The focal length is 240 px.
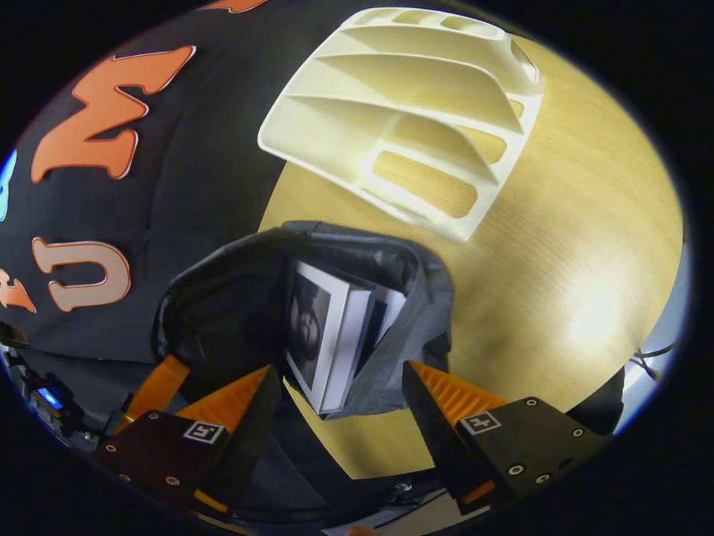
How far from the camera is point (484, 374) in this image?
0.211 m

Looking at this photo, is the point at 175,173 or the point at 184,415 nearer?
the point at 184,415

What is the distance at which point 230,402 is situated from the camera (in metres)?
0.088

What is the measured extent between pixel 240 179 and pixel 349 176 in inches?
12.77

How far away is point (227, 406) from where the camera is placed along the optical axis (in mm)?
84

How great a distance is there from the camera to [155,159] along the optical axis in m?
0.298

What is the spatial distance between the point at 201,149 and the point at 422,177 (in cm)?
44.1

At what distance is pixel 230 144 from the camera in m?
0.408

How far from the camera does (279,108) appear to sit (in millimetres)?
211

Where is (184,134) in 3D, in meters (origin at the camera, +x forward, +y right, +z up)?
(0.310, -0.331, 0.311)

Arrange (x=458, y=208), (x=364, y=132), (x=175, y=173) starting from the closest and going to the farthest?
(x=458, y=208), (x=364, y=132), (x=175, y=173)

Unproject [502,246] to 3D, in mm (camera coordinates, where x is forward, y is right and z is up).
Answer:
(213, 150, 26)

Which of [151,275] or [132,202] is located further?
[151,275]

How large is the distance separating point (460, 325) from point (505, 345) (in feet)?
0.193

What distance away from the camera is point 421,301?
22.1cm

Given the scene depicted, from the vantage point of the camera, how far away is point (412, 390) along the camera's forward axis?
0.120m

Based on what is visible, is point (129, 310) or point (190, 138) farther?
point (129, 310)

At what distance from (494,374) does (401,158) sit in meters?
0.327

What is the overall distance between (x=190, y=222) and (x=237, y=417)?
549mm

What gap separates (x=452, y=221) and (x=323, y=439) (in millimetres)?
522

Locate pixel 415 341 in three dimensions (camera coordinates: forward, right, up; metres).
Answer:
(0.238, 0.063, -0.087)

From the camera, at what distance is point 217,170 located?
432mm

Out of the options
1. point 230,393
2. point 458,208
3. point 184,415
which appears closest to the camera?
point 184,415
